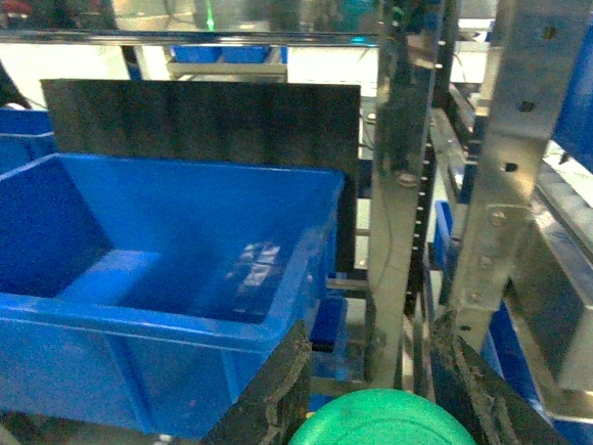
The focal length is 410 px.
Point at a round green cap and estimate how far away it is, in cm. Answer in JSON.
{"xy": [373, 432], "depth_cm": 7.2}
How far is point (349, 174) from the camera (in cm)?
59.9
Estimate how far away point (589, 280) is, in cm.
27.6
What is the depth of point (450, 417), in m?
0.078
